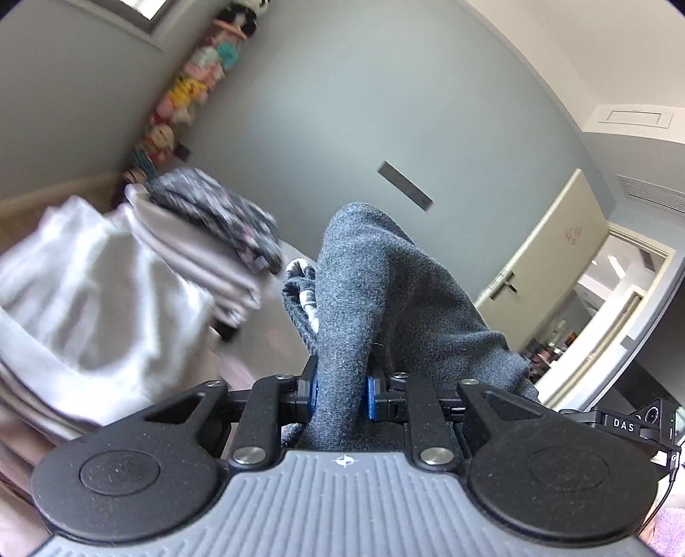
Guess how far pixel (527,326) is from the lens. 239 centimetres
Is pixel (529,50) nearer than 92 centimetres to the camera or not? no
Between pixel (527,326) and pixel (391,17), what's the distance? 259 centimetres
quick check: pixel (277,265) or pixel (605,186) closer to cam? pixel (277,265)
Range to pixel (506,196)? 202 centimetres
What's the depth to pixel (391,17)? 151 centimetres
